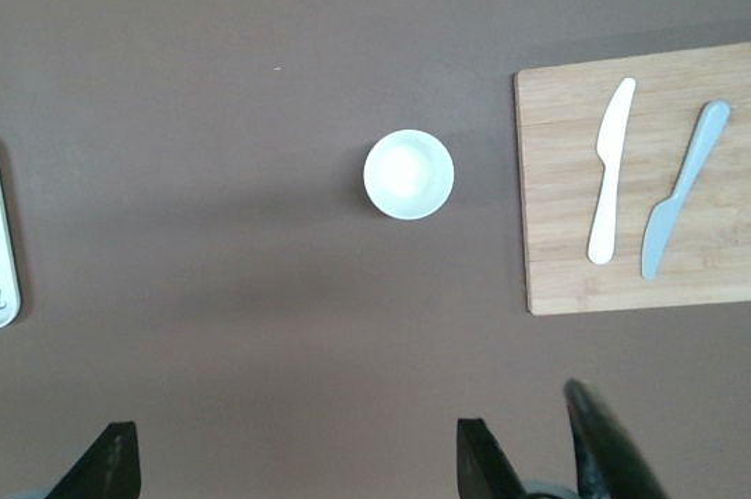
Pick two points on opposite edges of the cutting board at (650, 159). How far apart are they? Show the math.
Actual size ≈ 23.7 cm
Edge pixels: (644, 56), (660, 306)
Apparent size = √((660 - 644)² + (306 - 56)²) = 251 px
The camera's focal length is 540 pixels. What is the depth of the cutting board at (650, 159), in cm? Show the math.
Depth = focal length · actual size / apparent size = 540 · 23.7 / 251 = 51.0 cm
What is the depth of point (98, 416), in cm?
61.8
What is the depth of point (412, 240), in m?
0.549
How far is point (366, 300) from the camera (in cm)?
56.3
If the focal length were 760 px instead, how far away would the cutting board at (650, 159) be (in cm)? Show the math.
Depth = focal length · actual size / apparent size = 760 · 23.7 / 251 = 71.8 cm
